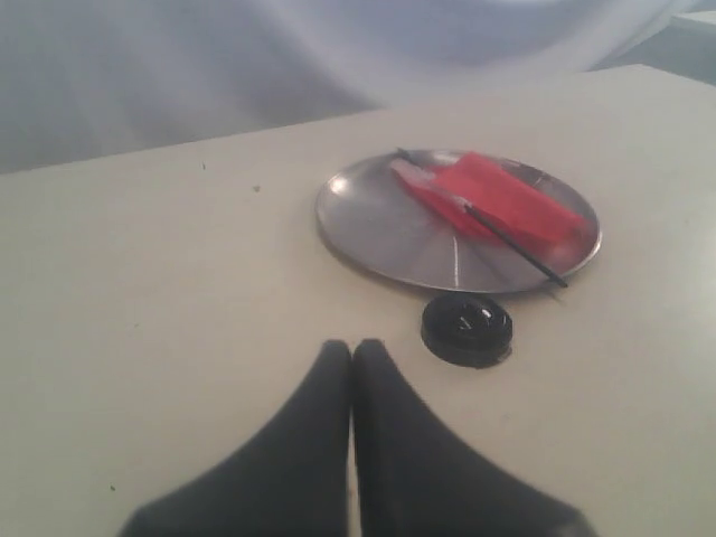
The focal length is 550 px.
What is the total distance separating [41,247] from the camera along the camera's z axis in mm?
488

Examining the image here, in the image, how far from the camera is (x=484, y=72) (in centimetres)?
147.5

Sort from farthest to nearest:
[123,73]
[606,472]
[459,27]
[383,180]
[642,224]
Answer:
[459,27], [123,73], [383,180], [642,224], [606,472]

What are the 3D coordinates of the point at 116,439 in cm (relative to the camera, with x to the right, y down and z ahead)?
(-13.8, 11.2, 31.9)

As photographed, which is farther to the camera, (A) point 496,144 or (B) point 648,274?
(A) point 496,144

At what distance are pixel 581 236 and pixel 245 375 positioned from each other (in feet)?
1.053

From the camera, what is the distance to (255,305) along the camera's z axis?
1.392 ft

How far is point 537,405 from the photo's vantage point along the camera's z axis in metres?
0.345

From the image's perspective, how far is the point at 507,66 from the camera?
4.982ft

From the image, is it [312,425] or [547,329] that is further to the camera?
[547,329]

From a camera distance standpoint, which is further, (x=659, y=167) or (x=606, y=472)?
(x=659, y=167)

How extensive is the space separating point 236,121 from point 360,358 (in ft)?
3.471

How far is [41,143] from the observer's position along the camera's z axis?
0.910 m

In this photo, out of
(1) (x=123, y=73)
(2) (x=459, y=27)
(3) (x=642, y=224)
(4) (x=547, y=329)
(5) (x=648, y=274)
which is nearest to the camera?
(4) (x=547, y=329)

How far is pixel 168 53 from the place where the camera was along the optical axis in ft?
3.165

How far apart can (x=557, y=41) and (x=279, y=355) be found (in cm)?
151.1

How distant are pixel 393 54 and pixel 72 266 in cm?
97.5

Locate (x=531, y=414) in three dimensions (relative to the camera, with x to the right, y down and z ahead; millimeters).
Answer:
(107, 104, 339)

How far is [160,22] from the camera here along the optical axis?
36.80 inches

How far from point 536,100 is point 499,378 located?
0.626 metres

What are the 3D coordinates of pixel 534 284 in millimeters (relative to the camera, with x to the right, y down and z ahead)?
(142, 32, 440)

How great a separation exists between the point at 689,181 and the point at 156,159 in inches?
23.82

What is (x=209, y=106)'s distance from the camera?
1.056 metres
